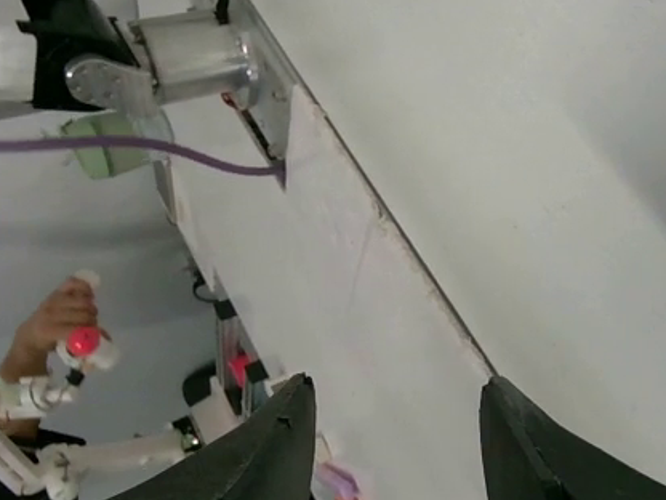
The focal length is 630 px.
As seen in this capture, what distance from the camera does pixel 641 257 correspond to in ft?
0.763

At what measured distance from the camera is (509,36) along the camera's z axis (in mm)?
264

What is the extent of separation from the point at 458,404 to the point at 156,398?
5.346 feet

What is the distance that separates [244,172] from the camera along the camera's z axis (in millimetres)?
657

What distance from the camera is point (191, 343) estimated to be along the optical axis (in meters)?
1.739

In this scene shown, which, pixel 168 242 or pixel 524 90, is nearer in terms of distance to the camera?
pixel 524 90

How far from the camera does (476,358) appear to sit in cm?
36.4

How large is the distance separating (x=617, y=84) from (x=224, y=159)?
55.4 cm

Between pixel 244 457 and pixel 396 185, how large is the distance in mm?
315

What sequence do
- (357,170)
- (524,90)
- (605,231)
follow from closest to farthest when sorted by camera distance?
1. (605,231)
2. (524,90)
3. (357,170)

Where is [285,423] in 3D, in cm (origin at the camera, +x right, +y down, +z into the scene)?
(-0.8, 3.0, 10.9)

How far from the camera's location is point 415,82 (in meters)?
0.341

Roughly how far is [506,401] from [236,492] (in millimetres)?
59

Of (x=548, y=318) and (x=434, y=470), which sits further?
(x=434, y=470)

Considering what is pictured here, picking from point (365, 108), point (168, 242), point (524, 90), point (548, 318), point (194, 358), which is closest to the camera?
point (524, 90)

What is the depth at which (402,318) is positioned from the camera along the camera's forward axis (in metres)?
0.436

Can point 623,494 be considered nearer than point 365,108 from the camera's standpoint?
Yes

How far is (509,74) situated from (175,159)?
761mm

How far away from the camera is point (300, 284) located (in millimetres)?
626

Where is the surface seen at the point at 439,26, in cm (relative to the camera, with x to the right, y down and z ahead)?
(5.2, -10.7, 30.6)

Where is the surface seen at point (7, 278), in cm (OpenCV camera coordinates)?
(-58.6, 5.3, 121.1)

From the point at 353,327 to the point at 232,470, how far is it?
1.458 ft

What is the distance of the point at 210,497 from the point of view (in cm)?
7.9
